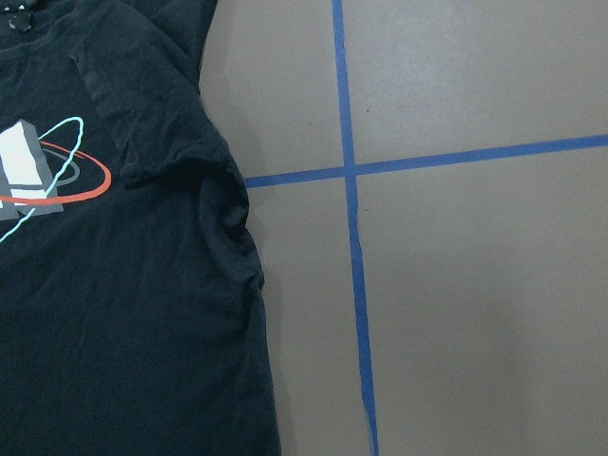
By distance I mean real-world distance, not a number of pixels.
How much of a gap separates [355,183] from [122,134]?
0.240 meters

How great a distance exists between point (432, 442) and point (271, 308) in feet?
0.526

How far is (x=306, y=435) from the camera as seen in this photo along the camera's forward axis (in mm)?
342

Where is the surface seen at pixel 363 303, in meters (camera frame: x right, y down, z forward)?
(0.048, 0.063, 0.360)

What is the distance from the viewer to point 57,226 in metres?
0.428

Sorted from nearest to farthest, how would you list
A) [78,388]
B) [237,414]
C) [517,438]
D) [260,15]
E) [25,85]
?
[517,438], [237,414], [78,388], [260,15], [25,85]

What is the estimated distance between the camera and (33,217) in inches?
17.21

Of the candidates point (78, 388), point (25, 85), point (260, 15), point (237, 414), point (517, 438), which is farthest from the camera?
point (25, 85)

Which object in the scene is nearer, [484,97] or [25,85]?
[484,97]

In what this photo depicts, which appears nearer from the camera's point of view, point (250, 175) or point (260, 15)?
point (250, 175)

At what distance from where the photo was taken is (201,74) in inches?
17.73

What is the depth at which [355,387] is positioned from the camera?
0.345 meters

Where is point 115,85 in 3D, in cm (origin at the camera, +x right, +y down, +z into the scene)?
(-19.5, -14.6, 45.2)

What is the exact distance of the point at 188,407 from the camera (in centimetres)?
36.2

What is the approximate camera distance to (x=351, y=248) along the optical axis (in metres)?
0.373

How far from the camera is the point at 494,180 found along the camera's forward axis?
1.200 feet

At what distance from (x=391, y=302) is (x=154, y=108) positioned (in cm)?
28.4

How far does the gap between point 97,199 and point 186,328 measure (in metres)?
0.160

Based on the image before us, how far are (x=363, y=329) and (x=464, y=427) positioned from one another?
3.98 inches

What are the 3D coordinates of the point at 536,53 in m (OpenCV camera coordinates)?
(0.204, -0.153, 0.388)

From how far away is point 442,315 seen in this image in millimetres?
346

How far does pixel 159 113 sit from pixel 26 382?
27.3cm

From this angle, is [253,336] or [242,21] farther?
[242,21]
